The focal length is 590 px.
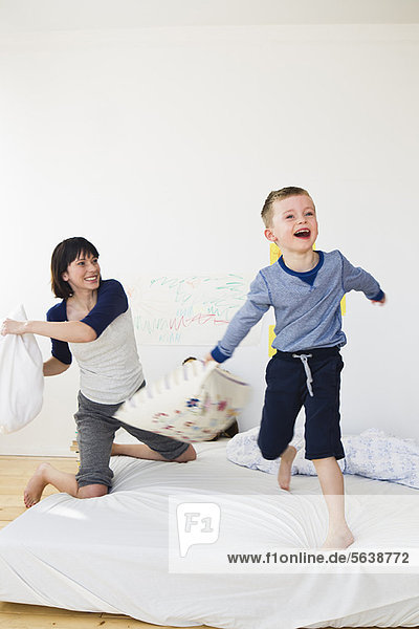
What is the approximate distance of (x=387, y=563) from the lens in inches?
58.4

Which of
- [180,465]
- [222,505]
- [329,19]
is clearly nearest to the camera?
[222,505]

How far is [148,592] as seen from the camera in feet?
5.02

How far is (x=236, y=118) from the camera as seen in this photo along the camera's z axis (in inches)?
130

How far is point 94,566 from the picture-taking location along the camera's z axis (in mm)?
1548

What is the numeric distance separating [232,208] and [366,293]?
4.98 ft

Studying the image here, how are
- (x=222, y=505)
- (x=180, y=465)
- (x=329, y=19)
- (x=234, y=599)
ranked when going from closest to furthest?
(x=234, y=599) < (x=222, y=505) < (x=180, y=465) < (x=329, y=19)

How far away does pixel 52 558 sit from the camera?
1565mm

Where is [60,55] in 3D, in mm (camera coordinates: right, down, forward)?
(-845, -1467, 3357)

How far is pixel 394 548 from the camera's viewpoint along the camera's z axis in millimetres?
1512

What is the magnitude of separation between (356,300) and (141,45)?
1.86 meters

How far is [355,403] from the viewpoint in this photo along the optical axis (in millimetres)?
3287

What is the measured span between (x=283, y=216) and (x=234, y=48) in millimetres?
1926

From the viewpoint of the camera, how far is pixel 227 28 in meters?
3.28

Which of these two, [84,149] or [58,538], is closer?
[58,538]

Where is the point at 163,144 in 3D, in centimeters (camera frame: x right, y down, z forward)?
(-26, -96, 333)

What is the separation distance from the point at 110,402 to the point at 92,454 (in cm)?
19

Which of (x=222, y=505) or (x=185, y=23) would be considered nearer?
(x=222, y=505)

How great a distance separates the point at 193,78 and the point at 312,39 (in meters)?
0.69

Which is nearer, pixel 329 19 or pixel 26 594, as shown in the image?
pixel 26 594

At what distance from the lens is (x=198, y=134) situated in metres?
3.32

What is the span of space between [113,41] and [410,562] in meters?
3.02

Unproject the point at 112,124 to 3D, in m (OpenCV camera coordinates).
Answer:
(-0.55, -1.07, 3.35)
